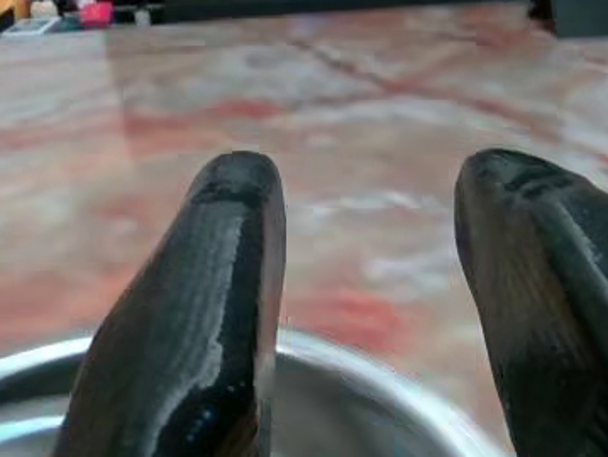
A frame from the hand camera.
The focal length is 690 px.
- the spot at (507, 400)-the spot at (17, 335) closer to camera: spot at (507, 400)
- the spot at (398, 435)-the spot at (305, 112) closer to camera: spot at (398, 435)
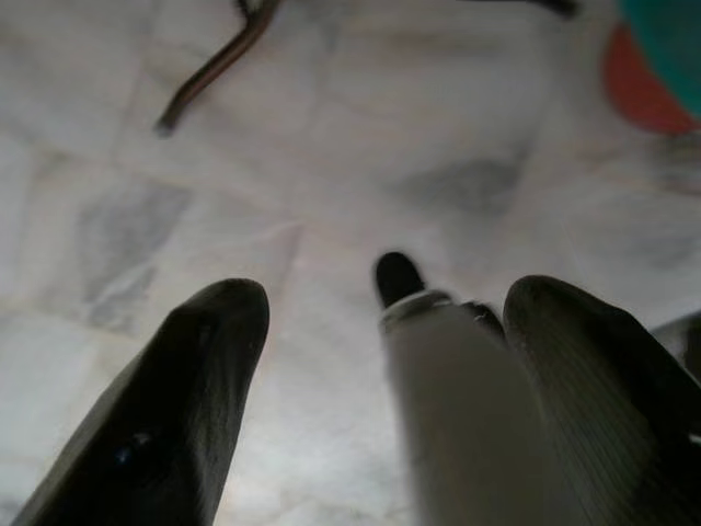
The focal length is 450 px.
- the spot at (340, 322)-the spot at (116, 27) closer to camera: spot at (340, 322)
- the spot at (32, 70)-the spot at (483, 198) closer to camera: spot at (483, 198)
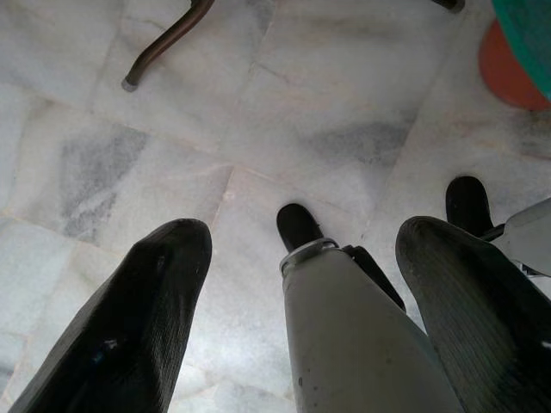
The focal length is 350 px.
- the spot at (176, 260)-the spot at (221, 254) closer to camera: spot at (176, 260)
